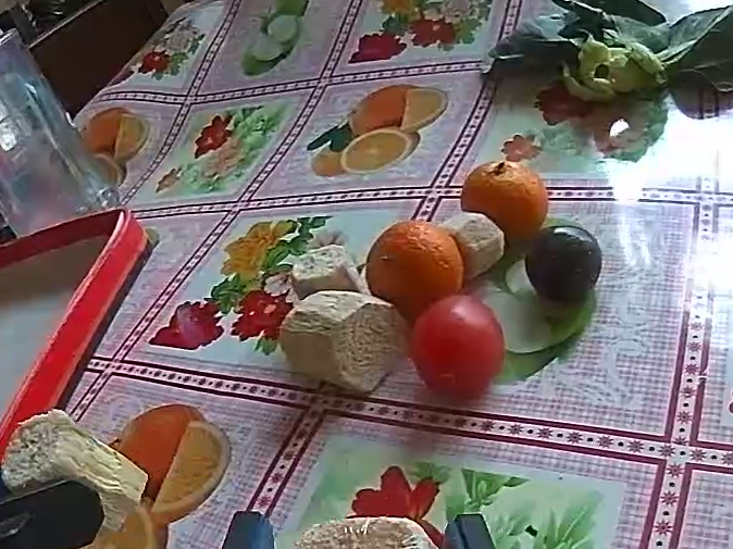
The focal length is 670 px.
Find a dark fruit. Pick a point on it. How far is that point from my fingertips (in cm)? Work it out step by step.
Where the fingertips would meet: at (358, 543), depth ≈ 12.9 cm
Dark fruit: at (562, 265), depth ≈ 22.2 cm
Ahead = object depth − fingertip depth = 22.2 − 12.9 = 9.3 cm
Right of the fingertips ≈ 7.1 cm
Down from the fingertips ≈ -6.9 cm
Total distance = √(ahead² + right² + down²) = √(9.3² + 7.1² + (-6.9)²) = 13.6 cm
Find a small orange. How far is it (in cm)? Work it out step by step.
Position in the image: (418, 261)
Edge pixels: (370, 291), (454, 240)
Size in pixels = √((454 − 370)² + (291 − 240)²) = 98 px
True size ≈ 3.5 cm
Distance = focal length × true size / size in pixels = 670 × 3.5 / 98 = 23.9 cm
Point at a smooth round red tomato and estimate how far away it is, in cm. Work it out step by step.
Position in the image: (454, 344)
Edge pixels: (440, 301), (478, 396)
Size in pixels = √((478 − 440)² + (396 − 301)²) = 102 px
True size ≈ 3.2 cm
Distance = focal length × true size / size in pixels = 670 × 3.2 / 102 = 21.0 cm
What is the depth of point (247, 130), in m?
0.434
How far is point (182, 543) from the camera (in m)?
0.218
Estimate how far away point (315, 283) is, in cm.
24.9
